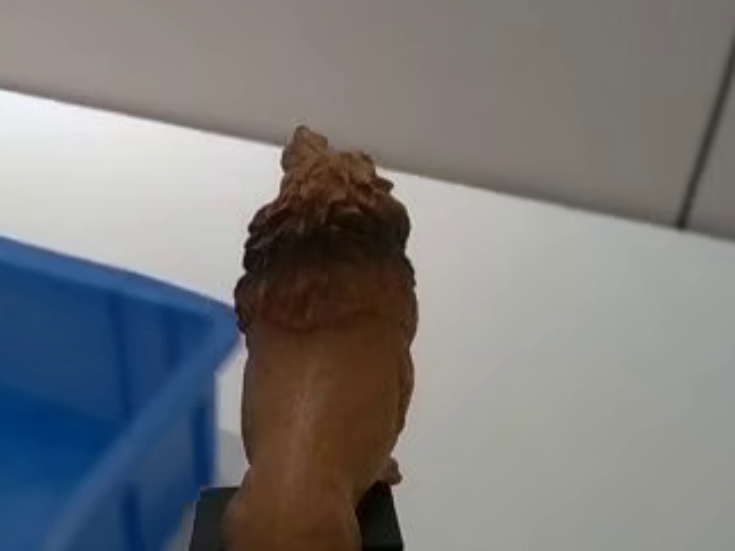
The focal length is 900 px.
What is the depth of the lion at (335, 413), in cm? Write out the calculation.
Real span ≈ 3.0 cm
Opposite edges: (242, 410), (405, 416)
Span in pixels = √((405 − 242)² + (416 − 410)²) = 163 px
Distance = focal length × real span ÷ span in pixels = 900 × 3.0 ÷ 163 = 16.6 cm
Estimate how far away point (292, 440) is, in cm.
15.5
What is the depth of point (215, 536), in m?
0.157
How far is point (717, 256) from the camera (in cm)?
49.1
